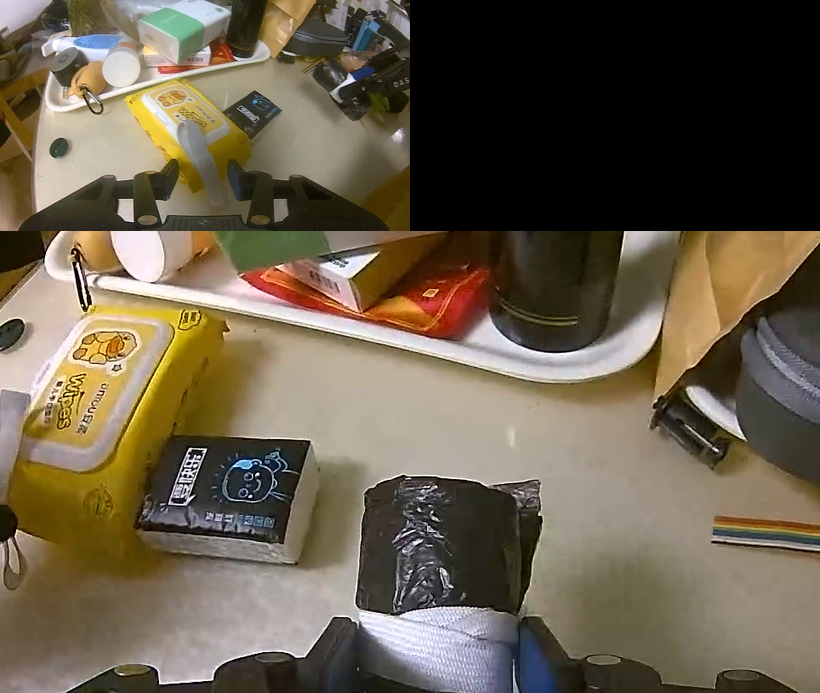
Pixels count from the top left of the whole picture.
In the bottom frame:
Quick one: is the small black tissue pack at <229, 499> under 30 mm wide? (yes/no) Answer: no
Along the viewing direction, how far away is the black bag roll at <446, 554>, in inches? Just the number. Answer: 5.5
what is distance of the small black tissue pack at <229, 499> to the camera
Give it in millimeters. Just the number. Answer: 249
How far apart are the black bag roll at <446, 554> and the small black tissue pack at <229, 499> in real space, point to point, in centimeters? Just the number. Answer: 14.0
